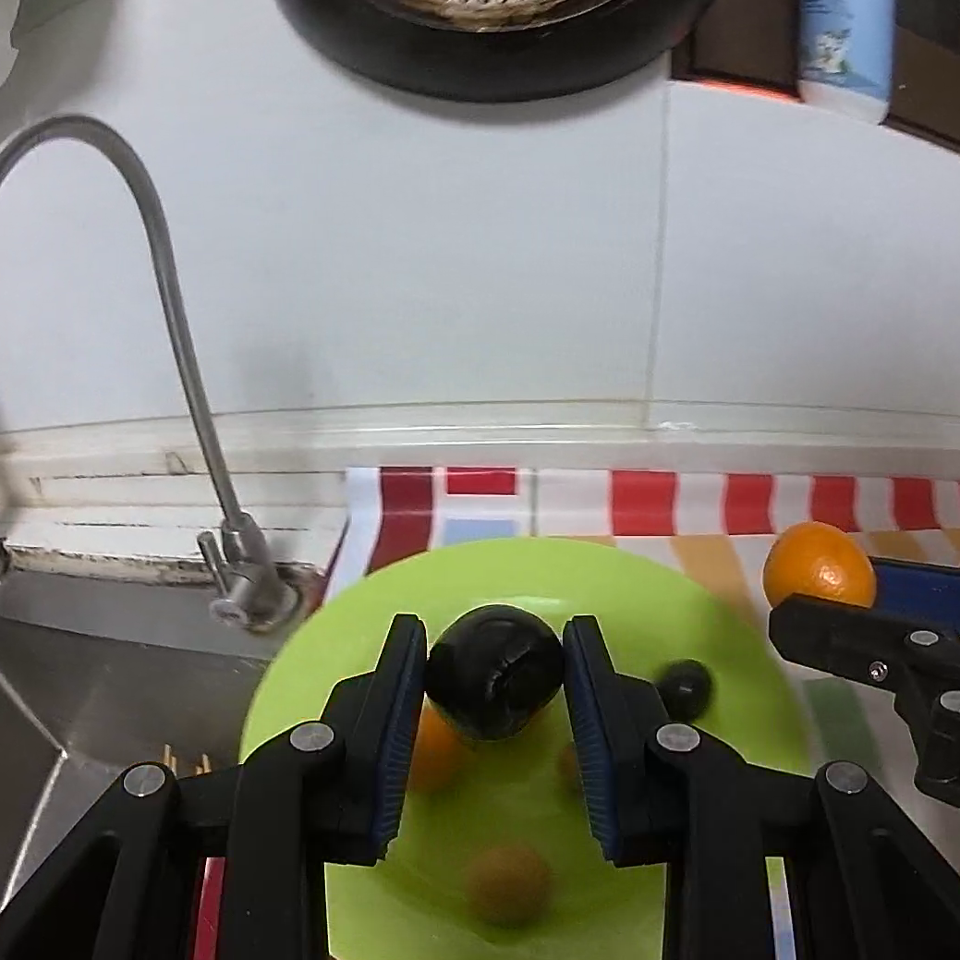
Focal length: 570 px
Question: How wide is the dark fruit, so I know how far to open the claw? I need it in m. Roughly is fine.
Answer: 0.03 meters

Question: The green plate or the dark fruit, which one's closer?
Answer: the dark fruit

